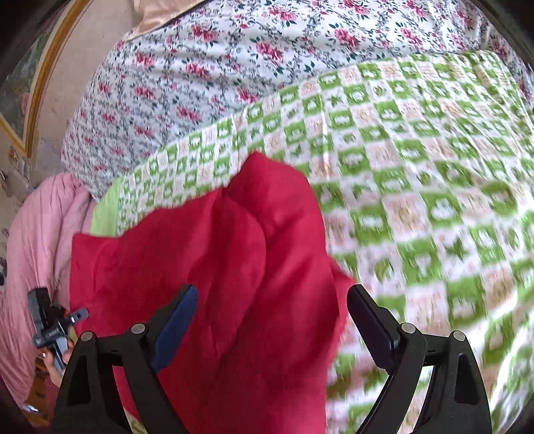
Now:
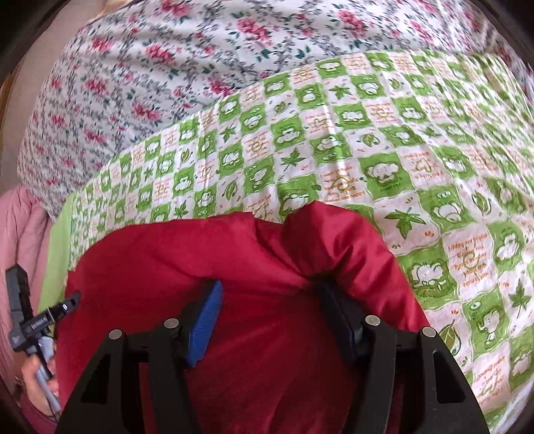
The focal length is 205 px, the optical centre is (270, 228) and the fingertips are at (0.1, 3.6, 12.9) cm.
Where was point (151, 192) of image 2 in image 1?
[195, 175]
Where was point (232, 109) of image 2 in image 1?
[257, 114]
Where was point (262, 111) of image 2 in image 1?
[278, 116]
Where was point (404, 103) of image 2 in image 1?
[384, 107]
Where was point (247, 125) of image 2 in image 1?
[267, 126]
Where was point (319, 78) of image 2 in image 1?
[320, 90]
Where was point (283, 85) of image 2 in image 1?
[294, 96]
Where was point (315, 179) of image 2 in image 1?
[309, 165]
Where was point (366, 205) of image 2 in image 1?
[337, 181]
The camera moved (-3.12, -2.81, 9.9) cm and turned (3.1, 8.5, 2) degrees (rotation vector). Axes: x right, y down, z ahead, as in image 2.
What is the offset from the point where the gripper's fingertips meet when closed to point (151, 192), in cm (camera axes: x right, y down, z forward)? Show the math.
Match in image 1: (195, 175)
Lens distortion: too large to triangulate
Depth ~ 27.9 cm
Right of the camera ~ -18.8 cm
Down from the camera ~ -5.7 cm
From the fingertips = (right, down, depth) - fingertips = (-18.8, -5.7, 27.9) - (0.1, 3.6, 12.9) = (-18.9, -9.3, 15.0) cm
Between the fingers? no
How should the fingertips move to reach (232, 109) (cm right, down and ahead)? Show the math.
Match in image 1: (257, 114)
Lens distortion: too large to triangulate
Depth ~ 26.1 cm
Right of the camera ~ -5.6 cm
Down from the camera ~ -17.5 cm
From the fingertips = (right, down, depth) - fingertips = (-5.6, -17.5, 26.1) - (0.1, 3.6, 12.9) = (-5.7, -21.1, 13.2) cm
Between the fingers? no
